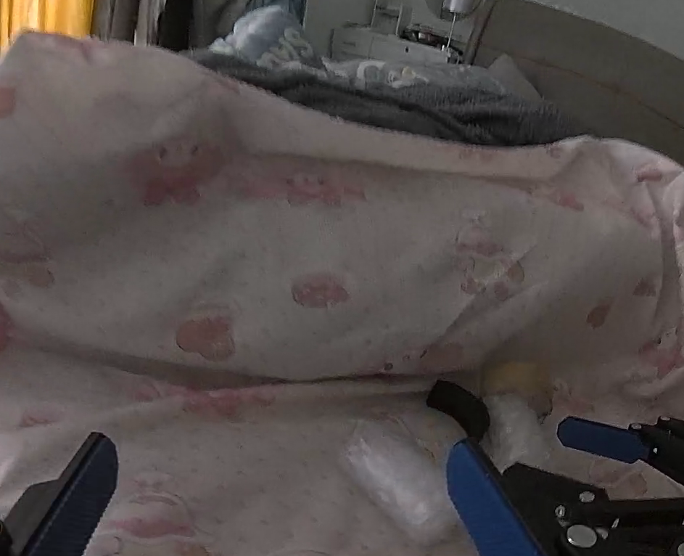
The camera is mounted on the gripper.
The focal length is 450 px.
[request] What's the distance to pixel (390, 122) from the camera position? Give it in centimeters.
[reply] The depth is 34.9 cm.
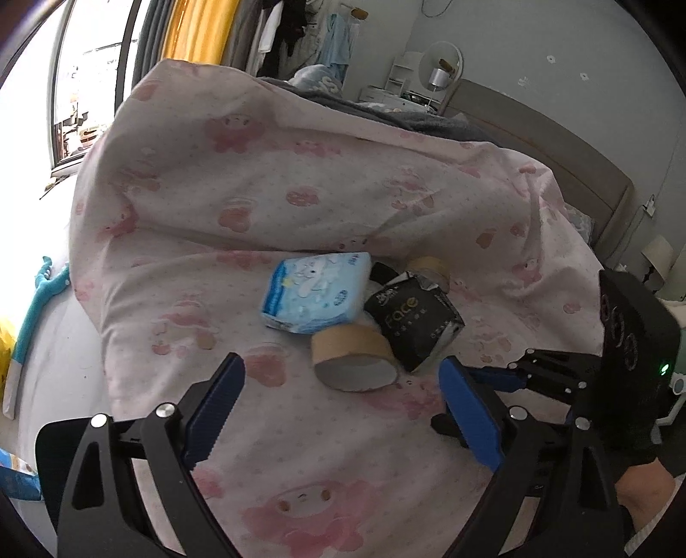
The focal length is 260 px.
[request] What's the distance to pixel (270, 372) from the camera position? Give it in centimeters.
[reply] The depth is 15.6 cm.
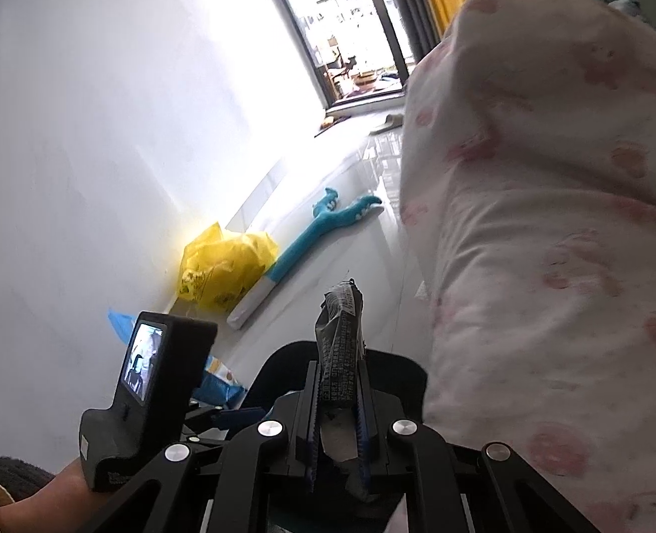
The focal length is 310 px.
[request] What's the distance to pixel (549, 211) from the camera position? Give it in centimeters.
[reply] The depth is 16.7 cm.
